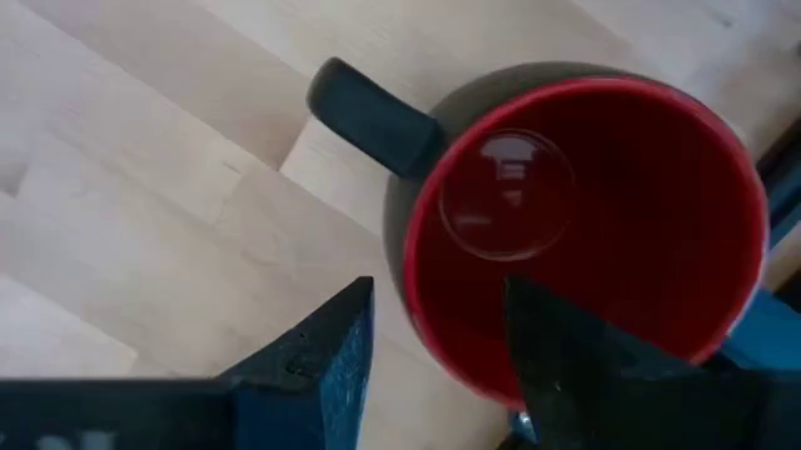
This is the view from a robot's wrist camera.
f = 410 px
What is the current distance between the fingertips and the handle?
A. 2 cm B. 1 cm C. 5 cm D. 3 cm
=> C
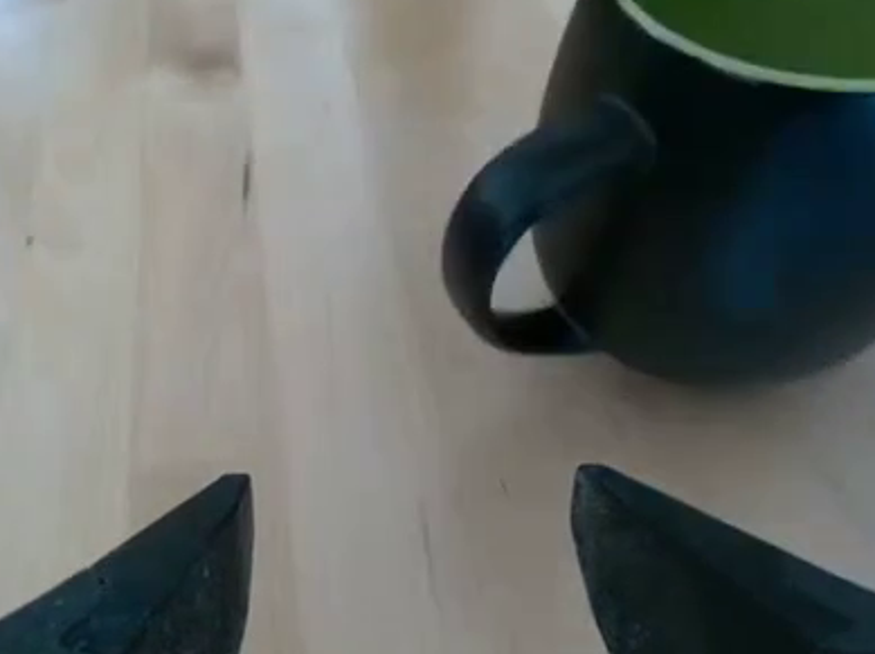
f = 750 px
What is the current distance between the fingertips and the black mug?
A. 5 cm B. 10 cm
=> B
